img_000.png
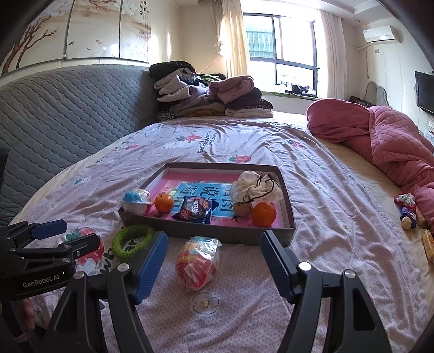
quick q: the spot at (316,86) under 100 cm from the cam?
no

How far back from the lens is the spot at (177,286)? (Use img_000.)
18.1 cm

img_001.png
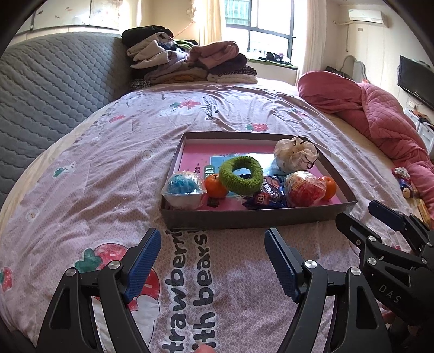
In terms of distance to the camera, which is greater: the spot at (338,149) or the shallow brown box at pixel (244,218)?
the spot at (338,149)

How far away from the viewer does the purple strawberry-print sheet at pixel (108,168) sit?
29.4 cm

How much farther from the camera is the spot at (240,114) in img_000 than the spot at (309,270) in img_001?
109.3 cm

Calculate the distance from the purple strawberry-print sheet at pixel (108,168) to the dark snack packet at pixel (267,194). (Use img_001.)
30.2 cm

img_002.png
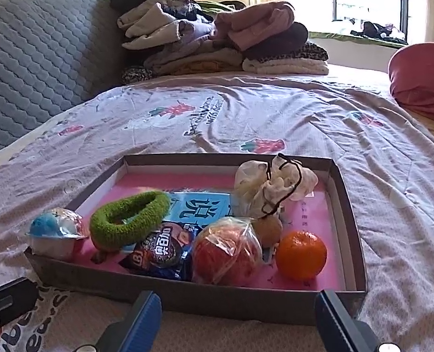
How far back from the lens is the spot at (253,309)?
17.8 cm

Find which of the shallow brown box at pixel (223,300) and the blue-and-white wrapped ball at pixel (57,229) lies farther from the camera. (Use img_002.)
the blue-and-white wrapped ball

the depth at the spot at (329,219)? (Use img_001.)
21.4 cm

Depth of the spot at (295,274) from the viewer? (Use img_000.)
6.8 cm

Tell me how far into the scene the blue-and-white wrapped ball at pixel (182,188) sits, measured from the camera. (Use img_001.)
18.4 cm

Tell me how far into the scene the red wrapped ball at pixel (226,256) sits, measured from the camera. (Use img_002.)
17.0 cm

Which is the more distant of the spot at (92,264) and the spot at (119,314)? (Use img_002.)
the spot at (92,264)

